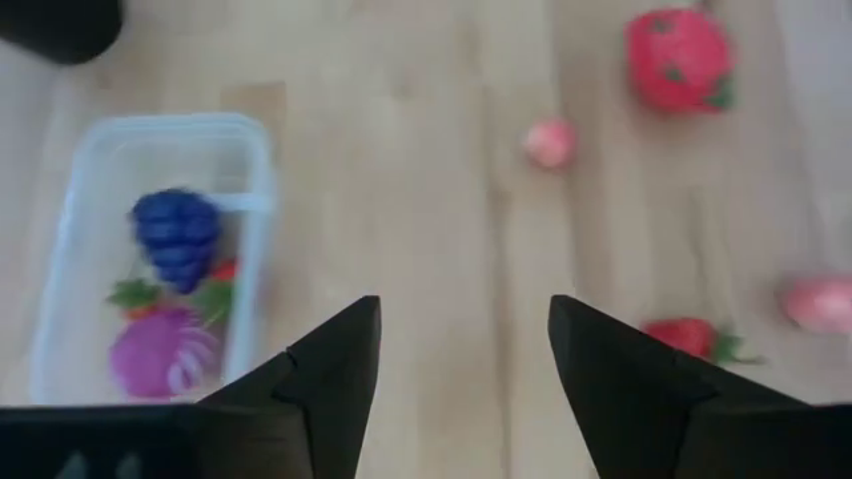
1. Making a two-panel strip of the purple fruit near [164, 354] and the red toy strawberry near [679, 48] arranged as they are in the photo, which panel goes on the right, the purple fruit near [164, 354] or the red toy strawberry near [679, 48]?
the red toy strawberry
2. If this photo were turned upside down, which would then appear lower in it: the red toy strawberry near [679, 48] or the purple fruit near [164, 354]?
the red toy strawberry
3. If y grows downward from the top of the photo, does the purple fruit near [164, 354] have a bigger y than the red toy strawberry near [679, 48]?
yes
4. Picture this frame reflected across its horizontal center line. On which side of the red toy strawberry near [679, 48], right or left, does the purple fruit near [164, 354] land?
left
